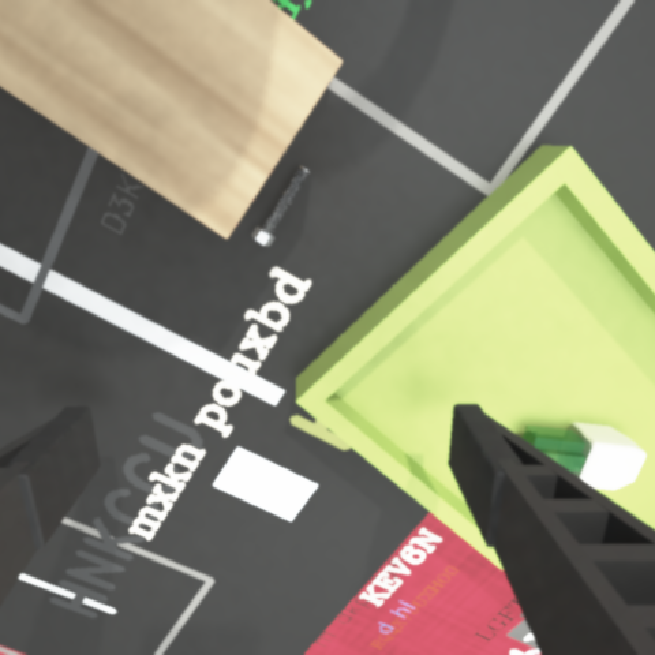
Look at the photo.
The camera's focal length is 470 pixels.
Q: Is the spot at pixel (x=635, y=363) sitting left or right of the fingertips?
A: right
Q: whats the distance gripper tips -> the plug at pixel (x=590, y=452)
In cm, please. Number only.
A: 9.0
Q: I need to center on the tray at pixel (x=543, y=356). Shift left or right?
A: right
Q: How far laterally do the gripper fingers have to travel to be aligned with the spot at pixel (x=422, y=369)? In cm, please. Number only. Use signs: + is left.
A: -4.2
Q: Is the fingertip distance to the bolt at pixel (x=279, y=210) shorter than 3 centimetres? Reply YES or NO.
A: NO
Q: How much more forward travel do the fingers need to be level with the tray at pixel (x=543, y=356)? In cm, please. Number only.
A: 2.2
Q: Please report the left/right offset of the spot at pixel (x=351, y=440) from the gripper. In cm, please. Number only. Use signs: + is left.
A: -2.1
